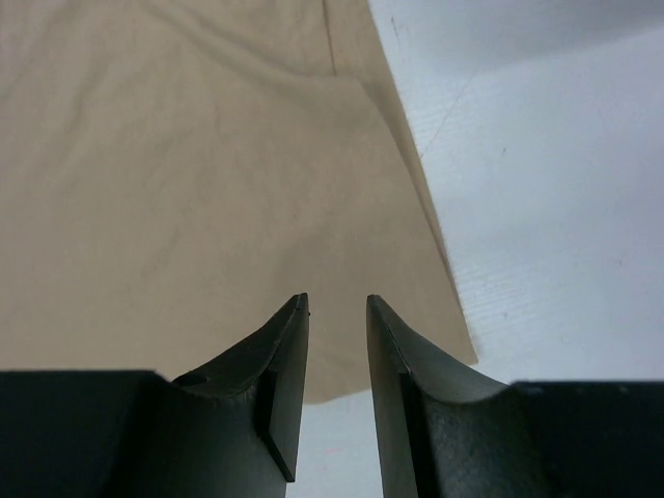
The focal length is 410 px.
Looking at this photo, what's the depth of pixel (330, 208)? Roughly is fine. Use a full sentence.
From the lens, pixel (330, 208) is about 10 inches away.
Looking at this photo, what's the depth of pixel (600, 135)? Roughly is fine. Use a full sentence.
From the lens, pixel (600, 135) is about 9 inches away.
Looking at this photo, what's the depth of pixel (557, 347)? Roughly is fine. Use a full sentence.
From the lens, pixel (557, 347) is about 10 inches away.
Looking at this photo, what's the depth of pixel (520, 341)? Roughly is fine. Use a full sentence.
From the lens, pixel (520, 341) is about 10 inches away.
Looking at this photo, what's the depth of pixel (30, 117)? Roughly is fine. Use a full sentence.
From the lens, pixel (30, 117) is about 10 inches away.
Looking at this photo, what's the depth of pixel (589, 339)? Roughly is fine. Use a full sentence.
From the lens, pixel (589, 339) is about 10 inches away.
